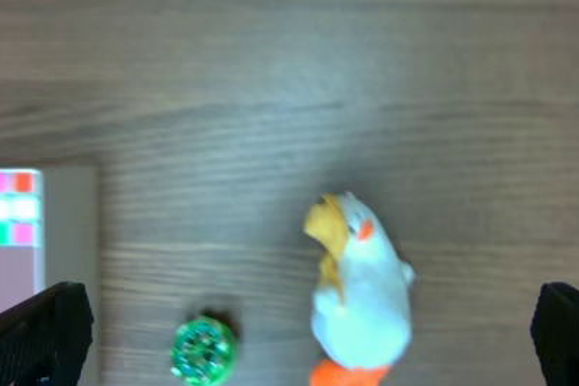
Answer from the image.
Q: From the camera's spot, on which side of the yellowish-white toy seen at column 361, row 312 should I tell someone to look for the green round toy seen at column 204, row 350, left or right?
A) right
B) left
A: B
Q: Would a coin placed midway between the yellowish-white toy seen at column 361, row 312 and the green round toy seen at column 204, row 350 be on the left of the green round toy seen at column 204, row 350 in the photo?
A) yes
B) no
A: B
